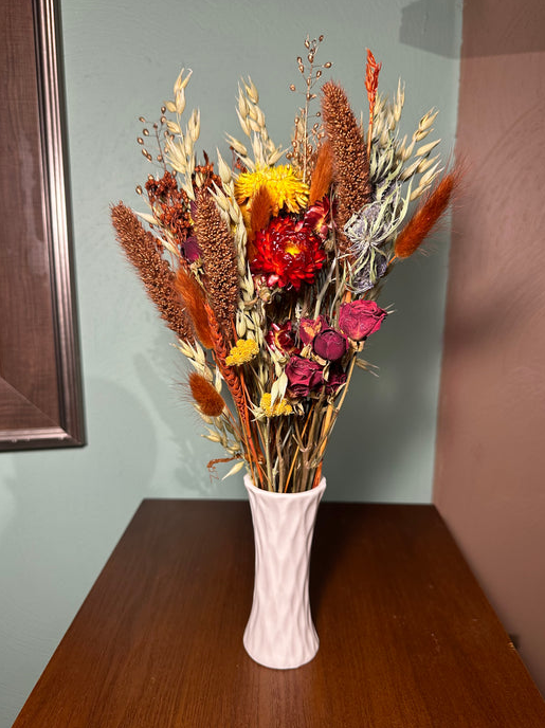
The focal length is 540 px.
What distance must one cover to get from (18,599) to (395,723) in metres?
0.89

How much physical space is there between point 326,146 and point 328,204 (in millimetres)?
59

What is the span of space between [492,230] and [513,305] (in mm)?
149

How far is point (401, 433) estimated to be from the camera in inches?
44.6

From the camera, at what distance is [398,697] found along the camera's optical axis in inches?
25.7

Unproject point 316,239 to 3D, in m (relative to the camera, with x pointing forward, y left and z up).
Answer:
(0.58, -0.05, 0.13)

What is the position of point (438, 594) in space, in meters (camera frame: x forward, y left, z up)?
(0.85, -0.26, -0.36)

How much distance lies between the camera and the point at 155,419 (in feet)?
3.70

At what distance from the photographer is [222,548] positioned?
0.98 meters

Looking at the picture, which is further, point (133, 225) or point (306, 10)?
point (306, 10)

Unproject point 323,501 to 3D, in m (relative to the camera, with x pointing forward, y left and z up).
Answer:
(1.17, -0.11, -0.29)

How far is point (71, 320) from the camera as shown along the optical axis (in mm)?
1057

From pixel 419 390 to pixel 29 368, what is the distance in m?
0.78

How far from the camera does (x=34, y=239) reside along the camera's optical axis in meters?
1.02

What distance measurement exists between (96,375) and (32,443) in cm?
19

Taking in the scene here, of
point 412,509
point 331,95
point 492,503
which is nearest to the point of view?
point 331,95

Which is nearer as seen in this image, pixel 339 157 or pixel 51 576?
pixel 339 157

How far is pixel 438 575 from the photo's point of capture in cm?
90

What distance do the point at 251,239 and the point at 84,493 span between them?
777 mm

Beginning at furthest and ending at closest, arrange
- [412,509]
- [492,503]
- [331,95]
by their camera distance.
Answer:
[412,509], [492,503], [331,95]

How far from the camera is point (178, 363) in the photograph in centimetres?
110

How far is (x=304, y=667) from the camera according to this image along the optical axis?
2.32 ft

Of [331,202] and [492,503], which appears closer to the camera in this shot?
[331,202]
